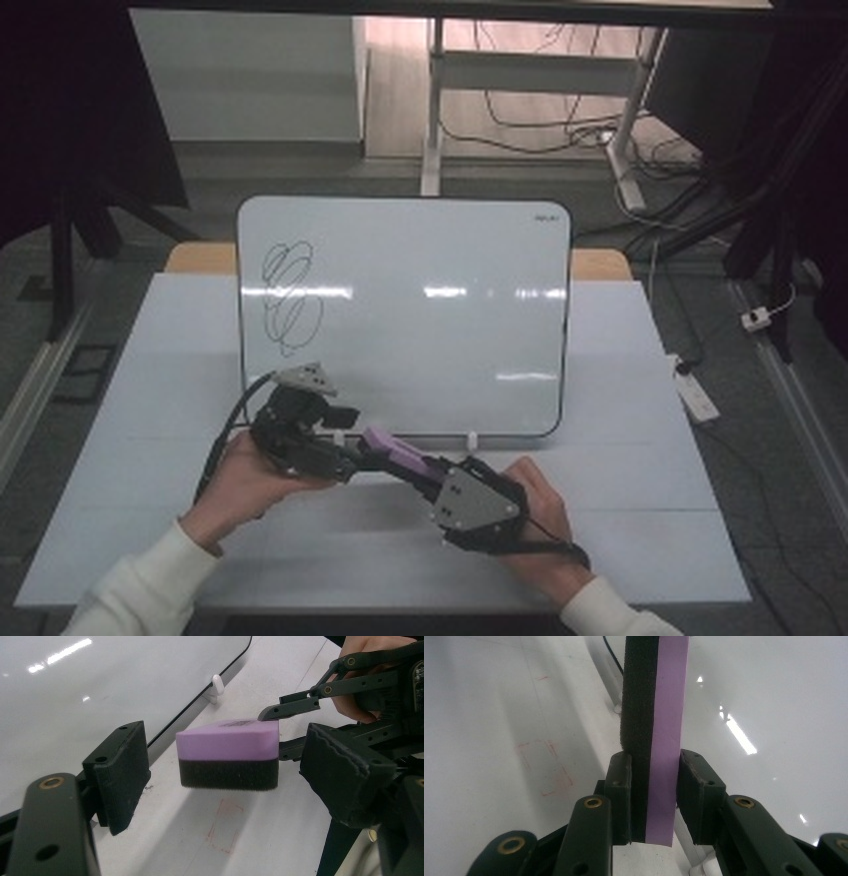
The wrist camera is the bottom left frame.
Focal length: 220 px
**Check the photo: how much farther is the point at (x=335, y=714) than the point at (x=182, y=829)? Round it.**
Approximately 0.14 m.

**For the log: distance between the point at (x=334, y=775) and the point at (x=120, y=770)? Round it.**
Roughly 0.08 m.

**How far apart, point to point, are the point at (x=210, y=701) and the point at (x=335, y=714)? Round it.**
Looks like 0.20 m.

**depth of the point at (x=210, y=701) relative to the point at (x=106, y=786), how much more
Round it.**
Close to 0.18 m.

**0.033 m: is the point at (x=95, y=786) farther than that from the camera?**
Yes

